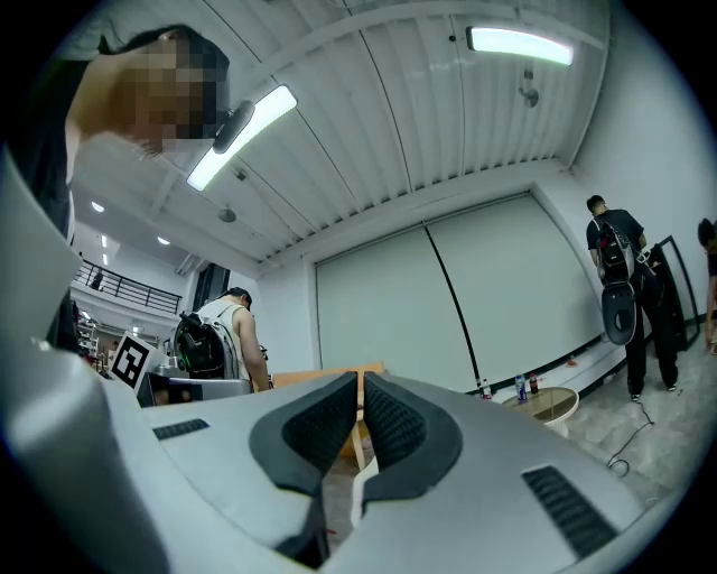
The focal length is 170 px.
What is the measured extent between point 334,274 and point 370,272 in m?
0.575

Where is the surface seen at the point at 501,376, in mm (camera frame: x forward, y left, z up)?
(1298, -1428, -878)

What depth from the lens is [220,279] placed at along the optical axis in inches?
171.51

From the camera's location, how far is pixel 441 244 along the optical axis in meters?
1.992

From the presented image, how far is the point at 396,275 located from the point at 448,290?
26.25 inches

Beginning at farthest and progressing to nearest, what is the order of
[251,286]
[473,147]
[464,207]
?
[251,286] → [464,207] → [473,147]

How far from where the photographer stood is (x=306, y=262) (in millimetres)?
2580

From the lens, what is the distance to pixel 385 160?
1.620 meters

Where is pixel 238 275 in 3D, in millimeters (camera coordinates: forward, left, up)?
(3378, 2778, 317)

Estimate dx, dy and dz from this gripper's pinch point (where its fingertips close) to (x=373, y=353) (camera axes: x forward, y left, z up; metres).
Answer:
(1.801, -0.170, -0.705)

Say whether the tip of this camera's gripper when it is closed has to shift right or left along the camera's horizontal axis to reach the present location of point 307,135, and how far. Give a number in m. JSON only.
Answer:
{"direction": "left", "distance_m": 0.485}

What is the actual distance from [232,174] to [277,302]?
187.7cm

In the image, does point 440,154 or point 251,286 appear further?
point 251,286

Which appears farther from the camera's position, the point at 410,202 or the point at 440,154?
the point at 410,202

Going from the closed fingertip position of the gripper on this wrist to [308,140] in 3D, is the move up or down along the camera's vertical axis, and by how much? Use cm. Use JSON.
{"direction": "up", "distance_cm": 148.4}

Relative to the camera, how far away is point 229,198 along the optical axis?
1.623 meters

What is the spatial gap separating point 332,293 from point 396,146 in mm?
2004

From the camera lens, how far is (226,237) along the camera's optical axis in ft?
7.066

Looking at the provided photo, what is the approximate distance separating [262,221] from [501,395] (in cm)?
348.4

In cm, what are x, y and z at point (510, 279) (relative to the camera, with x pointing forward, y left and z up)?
(153.3, -169.3, 10.5)

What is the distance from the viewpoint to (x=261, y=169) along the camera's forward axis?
1.435 m

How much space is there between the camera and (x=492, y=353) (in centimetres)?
140.9

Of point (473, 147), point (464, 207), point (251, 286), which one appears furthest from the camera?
point (251, 286)

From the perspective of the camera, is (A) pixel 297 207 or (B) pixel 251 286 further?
(B) pixel 251 286

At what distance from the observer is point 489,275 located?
5.420 ft

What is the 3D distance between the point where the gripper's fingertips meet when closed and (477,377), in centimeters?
195.9

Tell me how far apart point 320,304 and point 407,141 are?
2.309 meters
